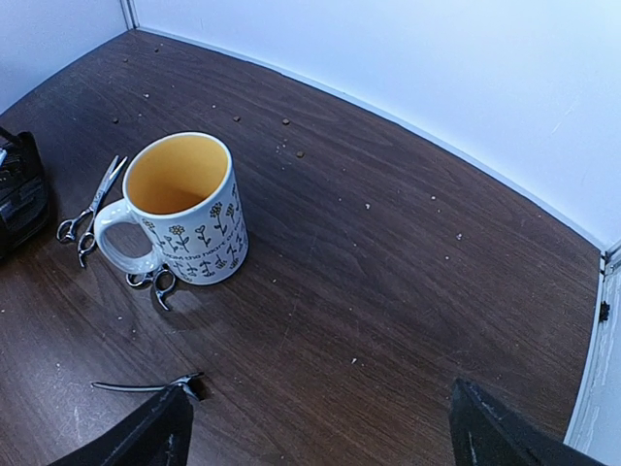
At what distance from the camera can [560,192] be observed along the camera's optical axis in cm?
38.1

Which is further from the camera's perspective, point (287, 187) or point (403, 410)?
point (287, 187)

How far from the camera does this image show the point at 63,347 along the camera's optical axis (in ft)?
0.833

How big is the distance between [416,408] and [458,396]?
0.656 feet

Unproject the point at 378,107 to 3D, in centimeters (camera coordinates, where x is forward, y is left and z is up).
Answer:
(47.7, -9.8, 19.0)

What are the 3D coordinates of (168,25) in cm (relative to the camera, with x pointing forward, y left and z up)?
(61.6, 34.5, 48.2)

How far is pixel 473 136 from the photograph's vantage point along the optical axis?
16.58 inches

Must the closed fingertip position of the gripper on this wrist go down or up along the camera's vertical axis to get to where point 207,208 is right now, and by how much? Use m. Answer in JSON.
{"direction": "up", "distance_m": 0.070}

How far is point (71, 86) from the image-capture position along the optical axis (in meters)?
0.506

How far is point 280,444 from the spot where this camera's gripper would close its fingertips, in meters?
0.188

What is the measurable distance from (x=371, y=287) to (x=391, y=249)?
0.051m

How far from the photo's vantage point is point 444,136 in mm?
449

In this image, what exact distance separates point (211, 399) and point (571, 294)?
421 millimetres

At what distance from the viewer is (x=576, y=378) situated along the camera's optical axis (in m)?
0.261

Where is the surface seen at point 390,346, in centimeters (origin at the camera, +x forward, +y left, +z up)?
(28.4, -6.9, -10.5)

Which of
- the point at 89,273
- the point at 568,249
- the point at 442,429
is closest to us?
the point at 442,429

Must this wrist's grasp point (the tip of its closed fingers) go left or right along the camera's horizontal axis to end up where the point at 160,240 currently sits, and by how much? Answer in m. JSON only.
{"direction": "left", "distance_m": 0.119}

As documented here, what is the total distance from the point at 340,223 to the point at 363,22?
29.0 centimetres

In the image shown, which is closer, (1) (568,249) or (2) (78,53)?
(1) (568,249)

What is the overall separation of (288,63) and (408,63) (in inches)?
8.59

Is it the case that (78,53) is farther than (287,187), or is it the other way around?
(78,53)

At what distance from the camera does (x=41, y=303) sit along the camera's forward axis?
0.275m

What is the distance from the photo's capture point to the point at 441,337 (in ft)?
0.951

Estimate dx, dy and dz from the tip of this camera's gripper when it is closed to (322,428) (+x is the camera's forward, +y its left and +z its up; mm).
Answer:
(149, -4, -110)

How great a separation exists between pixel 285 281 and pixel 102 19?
0.858m

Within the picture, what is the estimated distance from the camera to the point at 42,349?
24.8 centimetres

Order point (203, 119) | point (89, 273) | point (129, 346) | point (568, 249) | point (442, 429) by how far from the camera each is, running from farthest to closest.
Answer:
point (203, 119)
point (568, 249)
point (89, 273)
point (129, 346)
point (442, 429)
